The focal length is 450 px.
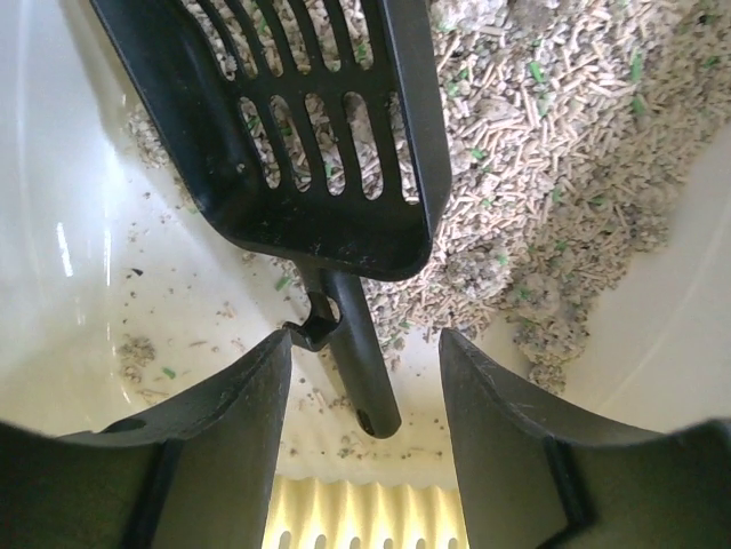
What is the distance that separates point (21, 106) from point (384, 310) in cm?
14.8

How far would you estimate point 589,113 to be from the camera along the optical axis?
0.517 ft

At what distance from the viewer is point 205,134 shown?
0.524 feet

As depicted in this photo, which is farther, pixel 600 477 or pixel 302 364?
pixel 302 364

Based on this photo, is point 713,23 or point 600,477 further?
point 713,23

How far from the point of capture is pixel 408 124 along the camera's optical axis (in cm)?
9.6

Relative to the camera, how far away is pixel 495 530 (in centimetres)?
9.0

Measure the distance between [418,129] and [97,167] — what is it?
0.132 m

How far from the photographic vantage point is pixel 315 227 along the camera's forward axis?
153mm

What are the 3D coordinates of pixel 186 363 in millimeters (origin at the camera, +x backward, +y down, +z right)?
(-208, 40, -85)

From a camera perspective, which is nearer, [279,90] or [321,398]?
[279,90]

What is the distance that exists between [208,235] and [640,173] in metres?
0.182

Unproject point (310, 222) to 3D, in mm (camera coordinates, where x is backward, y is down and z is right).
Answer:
(-155, -19, -21)

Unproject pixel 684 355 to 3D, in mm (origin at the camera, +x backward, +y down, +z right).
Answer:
(-189, 33, 134)

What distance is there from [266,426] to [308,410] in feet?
0.363

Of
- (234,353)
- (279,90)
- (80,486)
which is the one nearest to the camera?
(80,486)

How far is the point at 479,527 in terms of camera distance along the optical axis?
0.334 ft

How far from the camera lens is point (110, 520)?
54mm

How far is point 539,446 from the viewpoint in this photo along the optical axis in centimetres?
6.7

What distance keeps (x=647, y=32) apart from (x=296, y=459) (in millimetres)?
234

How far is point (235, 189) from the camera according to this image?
0.172 m

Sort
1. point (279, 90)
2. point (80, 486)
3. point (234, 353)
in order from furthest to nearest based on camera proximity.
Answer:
point (234, 353) → point (279, 90) → point (80, 486)

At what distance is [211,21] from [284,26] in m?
0.025
